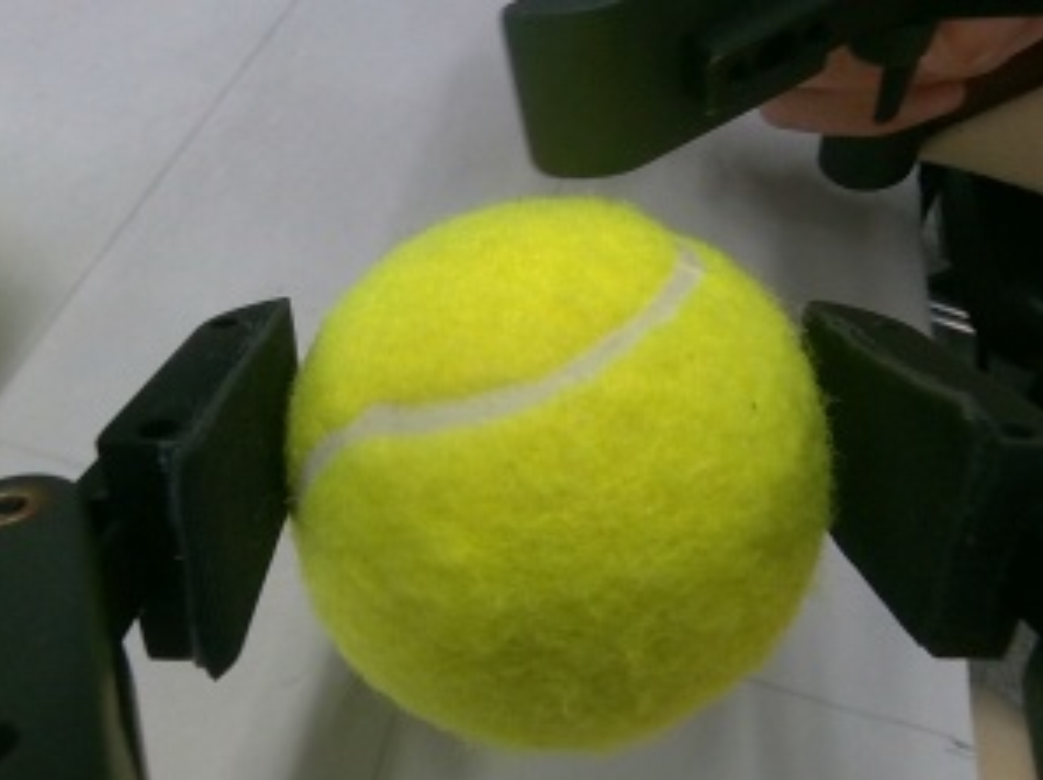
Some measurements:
**Question:** Tell me the width of the tennis ball near (x=554, y=442) in the real world. No need to be exact.
**Answer:** In reality, the tennis ball near (x=554, y=442) is 0.06 m wide.

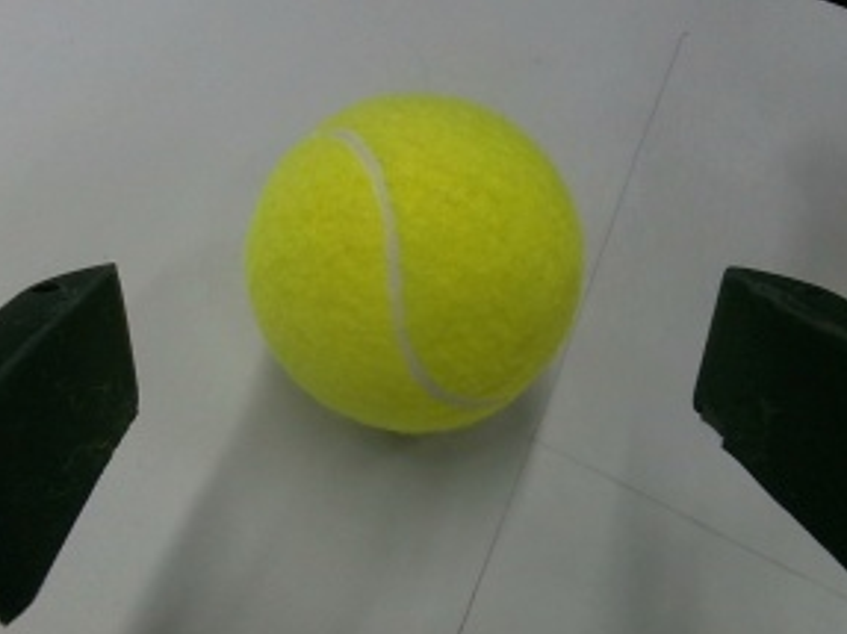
**Question:** Tell me the width of the yellow tennis ball in the real world. No need to be exact.
**Answer:** In reality, the yellow tennis ball is 0.06 m wide.

